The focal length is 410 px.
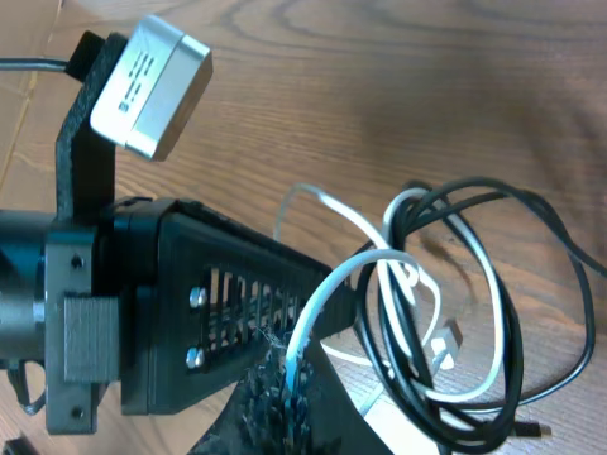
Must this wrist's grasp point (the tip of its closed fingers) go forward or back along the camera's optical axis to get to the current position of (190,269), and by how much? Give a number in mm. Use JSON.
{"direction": "forward", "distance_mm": 34}

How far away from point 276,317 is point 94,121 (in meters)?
0.092

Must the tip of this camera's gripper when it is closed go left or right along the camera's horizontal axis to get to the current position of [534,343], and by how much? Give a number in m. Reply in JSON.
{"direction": "right", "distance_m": 0.157}

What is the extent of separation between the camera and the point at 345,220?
367 millimetres

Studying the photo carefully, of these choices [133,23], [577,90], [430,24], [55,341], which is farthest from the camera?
[133,23]

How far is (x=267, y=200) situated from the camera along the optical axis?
1.368 feet

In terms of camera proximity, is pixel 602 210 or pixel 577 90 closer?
pixel 602 210

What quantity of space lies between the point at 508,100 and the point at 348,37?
0.167 m

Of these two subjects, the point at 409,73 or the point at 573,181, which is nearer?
the point at 573,181

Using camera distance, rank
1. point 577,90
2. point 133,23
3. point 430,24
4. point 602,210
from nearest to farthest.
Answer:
point 602,210, point 577,90, point 430,24, point 133,23

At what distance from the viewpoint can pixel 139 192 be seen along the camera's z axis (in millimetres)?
528

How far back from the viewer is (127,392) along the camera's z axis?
0.128 metres

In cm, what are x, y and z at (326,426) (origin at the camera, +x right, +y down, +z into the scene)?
(0.3, 2.9, 6.1)

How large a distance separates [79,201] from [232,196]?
312 mm

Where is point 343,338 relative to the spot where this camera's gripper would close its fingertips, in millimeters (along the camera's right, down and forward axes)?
(39, 58, 251)

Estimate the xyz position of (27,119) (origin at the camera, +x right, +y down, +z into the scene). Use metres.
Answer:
(-0.546, -0.214, 0.768)

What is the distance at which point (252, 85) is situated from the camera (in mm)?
459

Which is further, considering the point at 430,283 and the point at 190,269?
the point at 430,283

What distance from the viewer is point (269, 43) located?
458 mm

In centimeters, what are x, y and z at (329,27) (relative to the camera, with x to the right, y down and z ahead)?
(2.6, -20.4, 41.8)

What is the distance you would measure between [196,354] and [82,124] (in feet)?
0.272

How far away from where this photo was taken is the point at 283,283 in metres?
0.147

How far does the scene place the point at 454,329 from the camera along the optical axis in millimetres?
305

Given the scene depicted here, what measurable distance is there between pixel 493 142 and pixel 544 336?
5.58 inches

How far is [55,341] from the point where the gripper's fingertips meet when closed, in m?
0.065

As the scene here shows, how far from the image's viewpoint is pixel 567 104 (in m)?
0.296

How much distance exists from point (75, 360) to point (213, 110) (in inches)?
16.49
